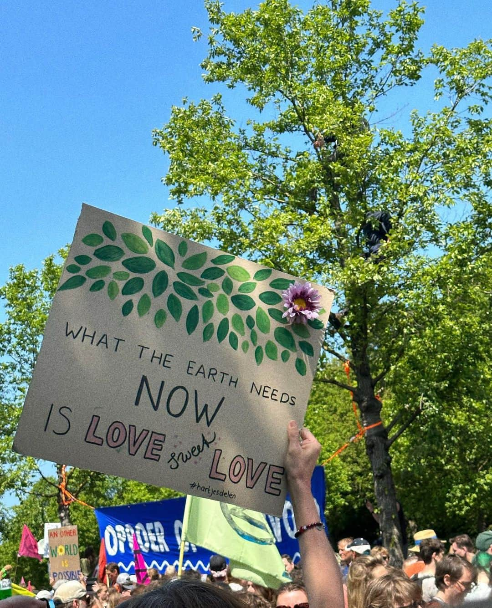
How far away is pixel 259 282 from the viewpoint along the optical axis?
11.5 ft

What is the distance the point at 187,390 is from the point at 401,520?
1529 cm

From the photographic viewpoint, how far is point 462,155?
52.8 ft

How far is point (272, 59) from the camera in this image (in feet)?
57.6

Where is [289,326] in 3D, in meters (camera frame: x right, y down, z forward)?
(0.18, 0.10, 3.46)

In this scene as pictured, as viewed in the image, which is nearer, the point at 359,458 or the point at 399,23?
the point at 399,23

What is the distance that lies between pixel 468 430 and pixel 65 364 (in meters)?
14.6

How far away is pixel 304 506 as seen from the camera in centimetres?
258

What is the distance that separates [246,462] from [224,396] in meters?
0.28

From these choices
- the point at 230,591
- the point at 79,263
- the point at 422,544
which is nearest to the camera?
the point at 230,591

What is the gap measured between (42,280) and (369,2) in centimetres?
1591

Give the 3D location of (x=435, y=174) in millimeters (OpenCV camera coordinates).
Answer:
(3743, -2561, 15969)

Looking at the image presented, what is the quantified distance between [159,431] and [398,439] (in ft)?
90.0

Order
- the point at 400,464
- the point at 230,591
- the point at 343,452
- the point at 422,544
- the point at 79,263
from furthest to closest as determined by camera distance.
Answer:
1. the point at 343,452
2. the point at 400,464
3. the point at 422,544
4. the point at 79,263
5. the point at 230,591

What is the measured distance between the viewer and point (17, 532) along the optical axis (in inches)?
1634

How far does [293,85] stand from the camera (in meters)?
17.2

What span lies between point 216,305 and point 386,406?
25.6 m

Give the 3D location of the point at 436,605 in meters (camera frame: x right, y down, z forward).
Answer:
(0.74, 1.17, 3.14)

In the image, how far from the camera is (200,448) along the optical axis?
10.5 ft

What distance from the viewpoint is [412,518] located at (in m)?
34.7

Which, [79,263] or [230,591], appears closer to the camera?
[230,591]

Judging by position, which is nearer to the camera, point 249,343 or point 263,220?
point 249,343

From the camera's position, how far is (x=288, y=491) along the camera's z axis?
128 inches
